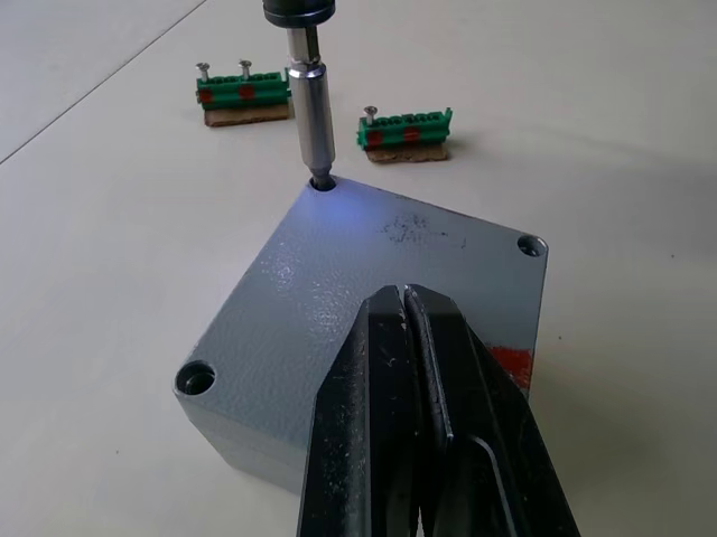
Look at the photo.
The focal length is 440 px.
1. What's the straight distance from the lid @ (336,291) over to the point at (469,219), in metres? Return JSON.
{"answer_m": 0.045}
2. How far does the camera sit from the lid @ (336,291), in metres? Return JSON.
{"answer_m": 0.111}
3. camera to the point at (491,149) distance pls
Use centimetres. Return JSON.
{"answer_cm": 23.3}
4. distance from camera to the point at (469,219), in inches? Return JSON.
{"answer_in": 5.0}
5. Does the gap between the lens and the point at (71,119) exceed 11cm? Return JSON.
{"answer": true}
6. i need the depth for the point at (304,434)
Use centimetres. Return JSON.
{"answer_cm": 8.8}
